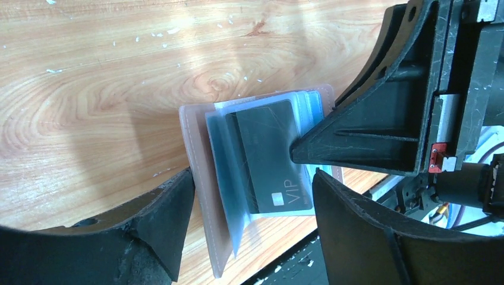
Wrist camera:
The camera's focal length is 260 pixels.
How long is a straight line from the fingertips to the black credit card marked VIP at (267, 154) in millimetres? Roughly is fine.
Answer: 48
